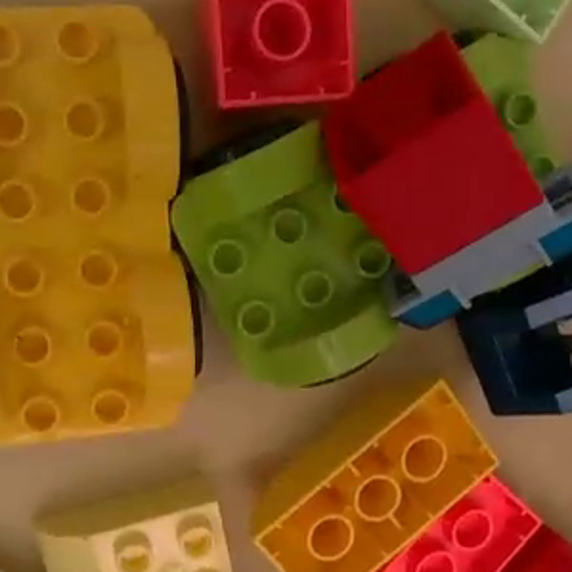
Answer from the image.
Input: Numbering them 1 and 2 from the right in this photo, which gets number 1, the orange-yellow brick at (374, 498) or the pale yellow brick at (138, 561)?
A: the orange-yellow brick
B: the pale yellow brick
Output: A: the orange-yellow brick
Input: If the image were rotated 180 degrees, which side of the orange-yellow brick at (374, 498) would the pale yellow brick at (138, 561) be on, right or left?
A: right
B: left
Output: A: right
